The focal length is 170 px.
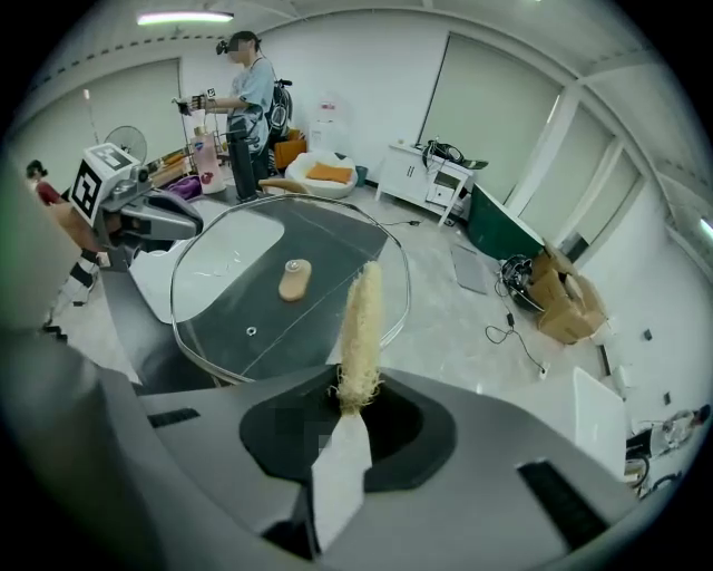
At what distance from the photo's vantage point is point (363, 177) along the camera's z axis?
7.771 feet

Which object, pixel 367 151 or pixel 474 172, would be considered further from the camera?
pixel 367 151

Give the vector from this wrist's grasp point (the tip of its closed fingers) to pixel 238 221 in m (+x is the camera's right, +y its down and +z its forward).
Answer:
(-0.270, -0.202, 0.219)

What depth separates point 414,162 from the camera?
1.662 meters

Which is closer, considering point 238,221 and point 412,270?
point 238,221

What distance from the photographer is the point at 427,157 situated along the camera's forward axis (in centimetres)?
154.6

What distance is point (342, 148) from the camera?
7.432ft

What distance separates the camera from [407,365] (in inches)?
37.92

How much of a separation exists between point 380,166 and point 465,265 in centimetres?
193.4

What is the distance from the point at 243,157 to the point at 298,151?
2.942 metres

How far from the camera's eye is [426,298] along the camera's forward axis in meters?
1.291

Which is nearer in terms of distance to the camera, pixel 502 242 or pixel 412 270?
pixel 412 270

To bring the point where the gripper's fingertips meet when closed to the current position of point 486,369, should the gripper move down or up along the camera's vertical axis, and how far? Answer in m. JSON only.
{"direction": "down", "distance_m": 0.569}

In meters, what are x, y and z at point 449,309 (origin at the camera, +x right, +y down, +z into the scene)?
(0.730, 0.192, 1.263)

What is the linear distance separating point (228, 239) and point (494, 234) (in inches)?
95.92

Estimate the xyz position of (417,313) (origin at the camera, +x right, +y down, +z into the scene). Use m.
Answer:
(0.425, 0.207, 1.191)

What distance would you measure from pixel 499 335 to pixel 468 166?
186.5 cm

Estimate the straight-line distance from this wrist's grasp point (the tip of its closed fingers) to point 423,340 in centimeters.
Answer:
111.3

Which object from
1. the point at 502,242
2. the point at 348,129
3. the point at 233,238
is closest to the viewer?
the point at 233,238

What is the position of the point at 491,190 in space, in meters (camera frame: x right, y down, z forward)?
(1.972, -1.425, 1.920)

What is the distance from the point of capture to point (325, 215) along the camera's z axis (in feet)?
1.198

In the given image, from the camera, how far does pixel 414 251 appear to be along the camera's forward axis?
163.1cm

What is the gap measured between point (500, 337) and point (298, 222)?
5.571 ft

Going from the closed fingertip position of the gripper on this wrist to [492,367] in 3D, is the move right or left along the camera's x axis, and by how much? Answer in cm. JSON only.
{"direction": "right", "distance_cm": 102.5}

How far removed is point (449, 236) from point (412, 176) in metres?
0.881

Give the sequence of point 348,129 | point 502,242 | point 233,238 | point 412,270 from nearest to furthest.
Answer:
1. point 233,238
2. point 412,270
3. point 502,242
4. point 348,129

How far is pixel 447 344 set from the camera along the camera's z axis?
1083 millimetres
